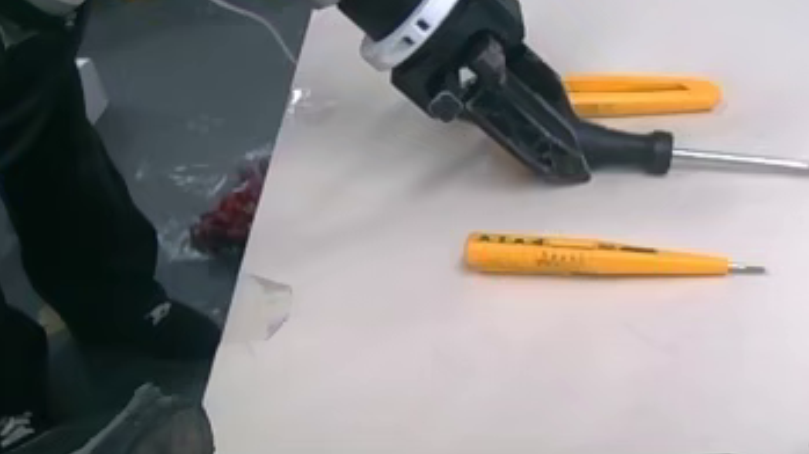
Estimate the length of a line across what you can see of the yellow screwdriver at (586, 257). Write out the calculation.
Physical size: about 12.3 cm
Opposite edges: (464, 251), (763, 268)
Size in the image = sqrt((763 - 464)^2 + (268 - 251)^2) = 299 px
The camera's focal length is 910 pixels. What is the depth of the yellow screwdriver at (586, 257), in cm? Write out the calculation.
Depth = focal length * physical size / size in the image = 910 * 12.3 / 299 = 37.4 cm
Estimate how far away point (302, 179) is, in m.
0.449
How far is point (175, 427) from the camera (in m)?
0.092
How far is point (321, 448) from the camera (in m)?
0.320
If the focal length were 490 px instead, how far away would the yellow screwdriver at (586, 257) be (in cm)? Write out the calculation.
Depth = focal length * physical size / size in the image = 490 * 12.3 / 299 = 20.2 cm
